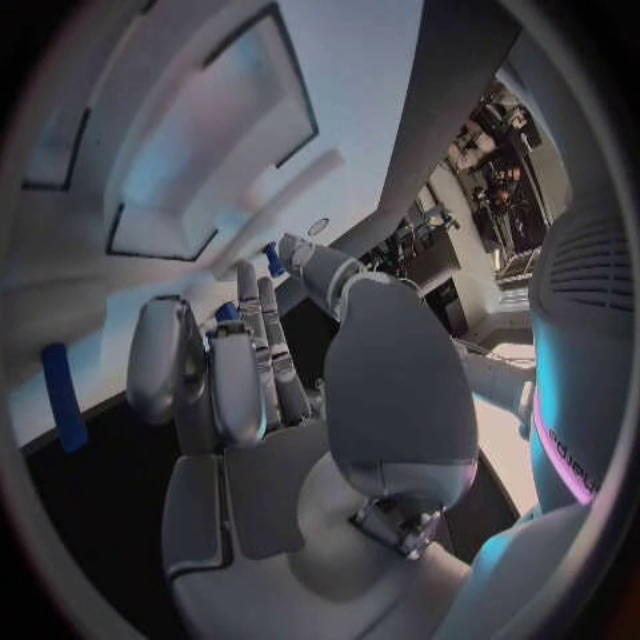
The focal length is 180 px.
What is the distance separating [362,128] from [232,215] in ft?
0.285

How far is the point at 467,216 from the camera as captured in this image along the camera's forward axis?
175.2cm

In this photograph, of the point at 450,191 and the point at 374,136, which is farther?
the point at 450,191

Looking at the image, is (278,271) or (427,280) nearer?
(278,271)

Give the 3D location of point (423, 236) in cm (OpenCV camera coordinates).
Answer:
(87.3, -54.0, 124.2)

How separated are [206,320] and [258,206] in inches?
5.66

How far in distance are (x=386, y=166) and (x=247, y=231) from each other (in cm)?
13.7

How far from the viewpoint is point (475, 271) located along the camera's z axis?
6.455 feet

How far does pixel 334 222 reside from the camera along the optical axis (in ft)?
0.612

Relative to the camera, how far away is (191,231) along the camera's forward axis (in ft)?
0.193

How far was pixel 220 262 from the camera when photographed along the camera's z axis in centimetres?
11.7

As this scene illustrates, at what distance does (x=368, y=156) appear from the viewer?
11.3 centimetres

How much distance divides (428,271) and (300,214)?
1500mm

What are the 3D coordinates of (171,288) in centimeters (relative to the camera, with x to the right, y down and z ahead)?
(-9.6, -1.7, 9.6)

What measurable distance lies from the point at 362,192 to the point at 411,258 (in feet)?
4.756

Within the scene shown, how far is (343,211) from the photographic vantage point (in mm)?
177

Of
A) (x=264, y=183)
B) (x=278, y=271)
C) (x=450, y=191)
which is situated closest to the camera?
(x=264, y=183)

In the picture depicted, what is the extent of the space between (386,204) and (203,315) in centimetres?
28.7

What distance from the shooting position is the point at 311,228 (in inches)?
6.37

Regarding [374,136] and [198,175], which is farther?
[374,136]

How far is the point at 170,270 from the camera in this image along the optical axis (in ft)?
0.270

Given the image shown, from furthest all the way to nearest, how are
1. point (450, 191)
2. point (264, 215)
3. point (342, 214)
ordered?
point (450, 191)
point (342, 214)
point (264, 215)

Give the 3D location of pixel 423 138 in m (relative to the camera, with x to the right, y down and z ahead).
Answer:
(0.106, -0.143, 0.122)
